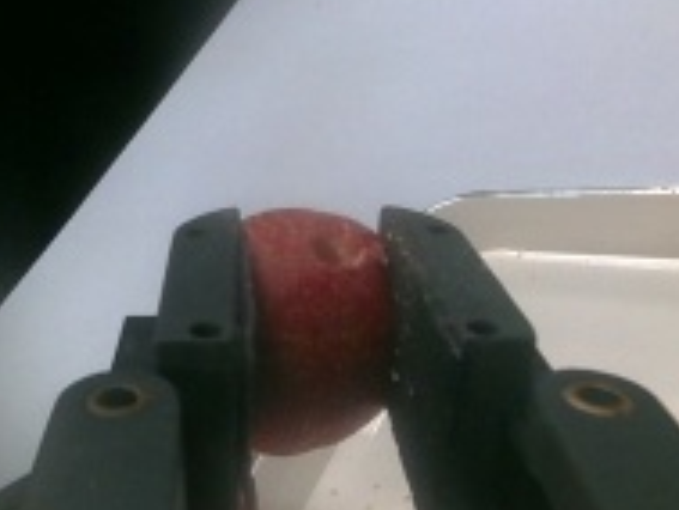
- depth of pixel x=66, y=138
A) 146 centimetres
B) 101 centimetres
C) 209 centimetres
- B) 101 centimetres
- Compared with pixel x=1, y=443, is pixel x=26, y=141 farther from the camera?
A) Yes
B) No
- A) Yes
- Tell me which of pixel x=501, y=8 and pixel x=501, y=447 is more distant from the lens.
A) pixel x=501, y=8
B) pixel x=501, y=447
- A) pixel x=501, y=8
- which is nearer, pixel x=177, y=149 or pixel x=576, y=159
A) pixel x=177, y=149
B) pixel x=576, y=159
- B) pixel x=576, y=159
